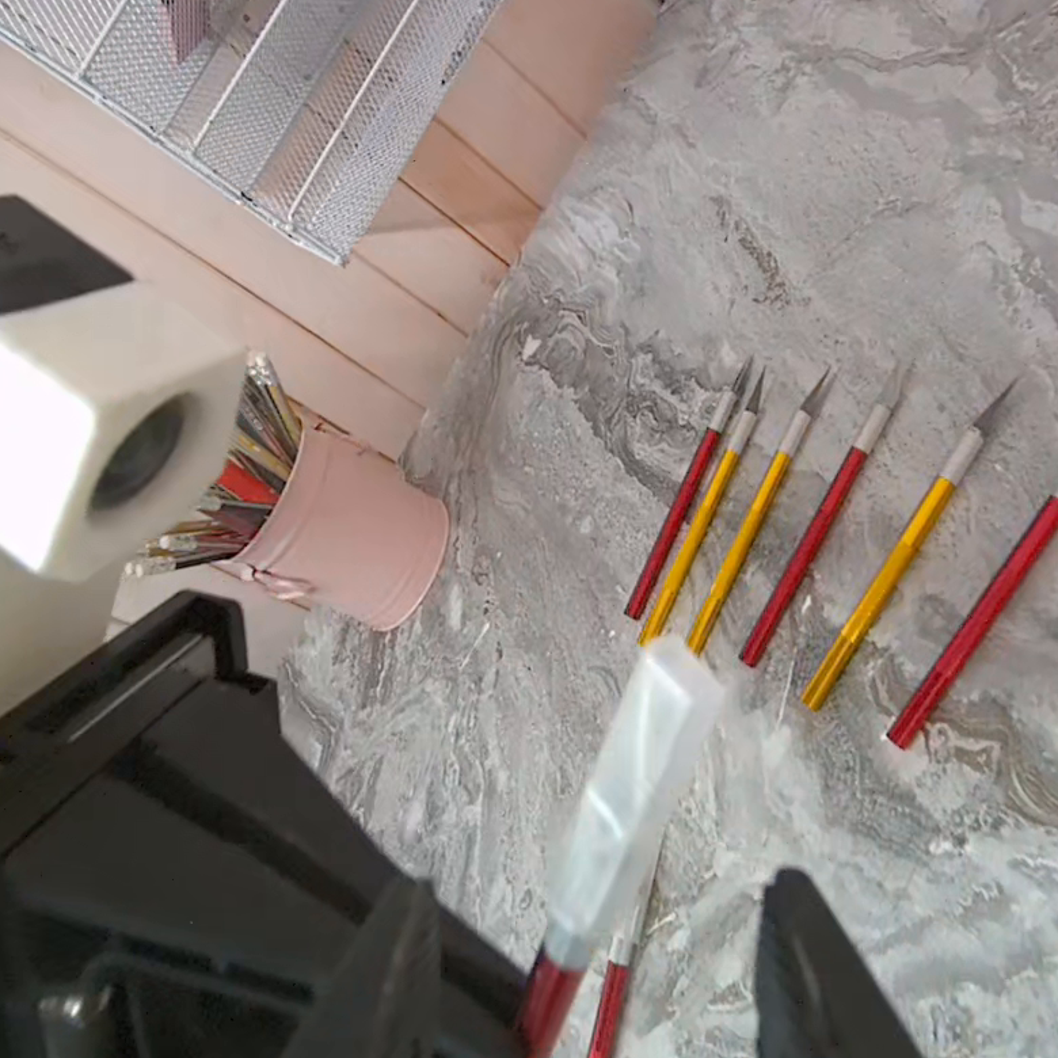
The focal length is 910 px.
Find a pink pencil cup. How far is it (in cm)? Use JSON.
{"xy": [353, 540], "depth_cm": 56.7}
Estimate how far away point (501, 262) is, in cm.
77.0
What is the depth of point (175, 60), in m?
0.58
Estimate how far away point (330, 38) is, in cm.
61.4
